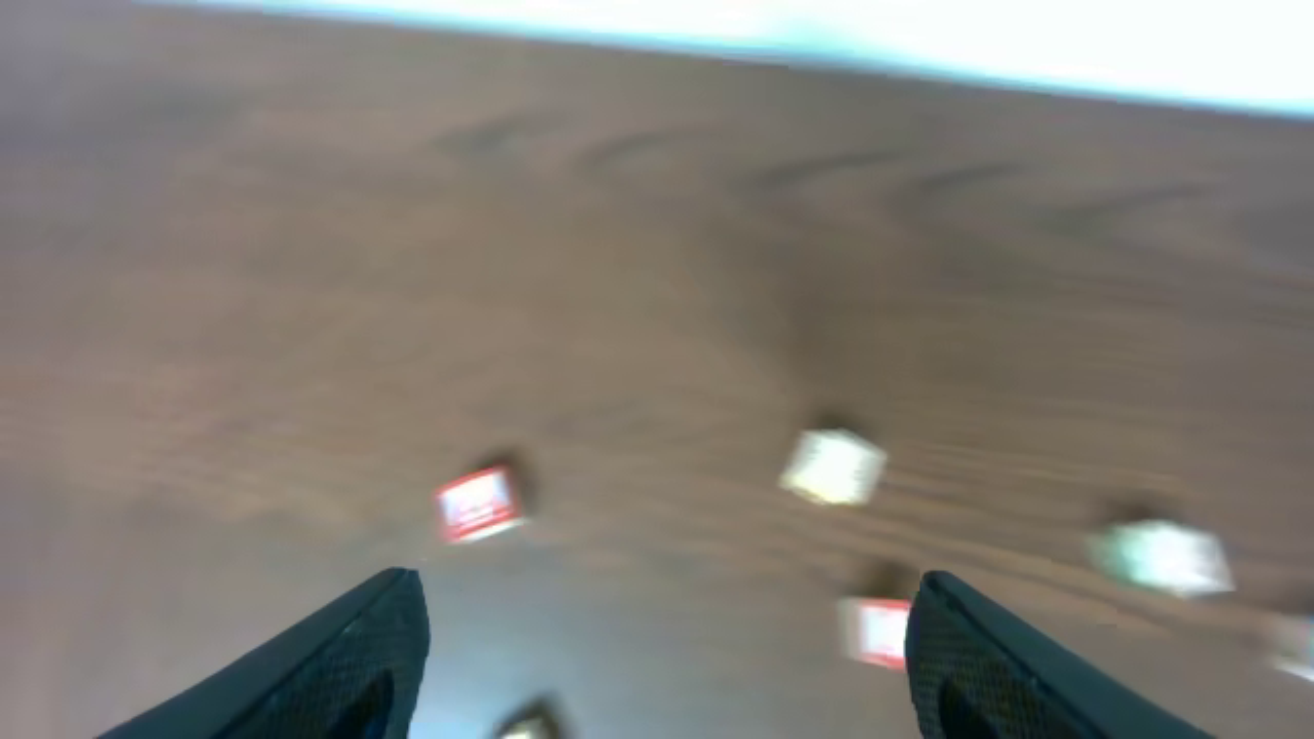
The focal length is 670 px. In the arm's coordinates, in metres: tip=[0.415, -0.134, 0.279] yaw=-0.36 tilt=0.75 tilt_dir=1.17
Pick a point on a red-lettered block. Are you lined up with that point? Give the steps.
Red-lettered block: pixel (477, 501)
Where the gripper would land, going straight down: (639, 581)
Gap right in the image ≈ -0.091 m
Gap up in the image ≈ 0.042 m
Image right, in the arm's axes = (cos(yaw), sin(yaw)) = (cos(-0.36), sin(-0.36)) = (0.936, -0.352)
Image up, in the arm's axes = (-sin(yaw), cos(yaw)) = (0.352, 0.936)
Move = gap right × image right + gap up × image up = -0.091 × (0.936, -0.352) + 0.042 × (0.352, 0.936) = (-0.070, 0.071) m
Goal = tip + move = (0.415, -0.134) + (-0.070, 0.071) = (0.345, -0.063) m
Distance to move = √((-0.070)² + 0.071²) = 0.100 m
Lined up (within 0.02 m)? 0.100 ≥ 0.02, so no
